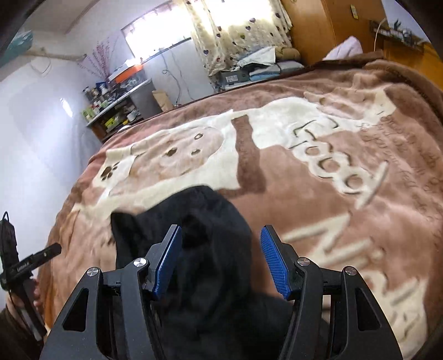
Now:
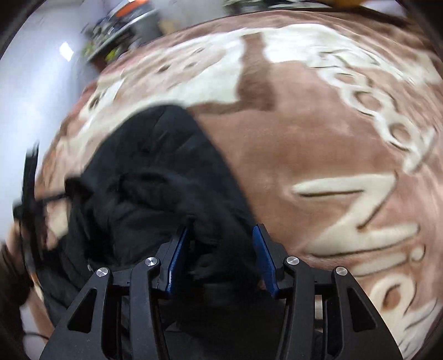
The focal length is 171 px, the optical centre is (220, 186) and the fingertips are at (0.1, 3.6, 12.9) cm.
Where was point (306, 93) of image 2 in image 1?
[284, 173]
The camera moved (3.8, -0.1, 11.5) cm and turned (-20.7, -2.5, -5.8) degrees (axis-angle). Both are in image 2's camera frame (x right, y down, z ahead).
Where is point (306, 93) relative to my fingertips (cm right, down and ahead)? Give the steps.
Same point in image 1: (284, 173)
Lens distortion: too large to triangulate
Depth by eye ≈ 18.7 cm
Right of the camera ≈ 11.7 cm
Down from the camera ≈ -12.8 cm
From the fingertips = (right, down, depth) − fingertips = (11.7, -12.8, 18.7) − (0.1, 3.6, 12.9) = (11.6, -16.4, 5.8) cm
Would closing now pinch that exact spot? no
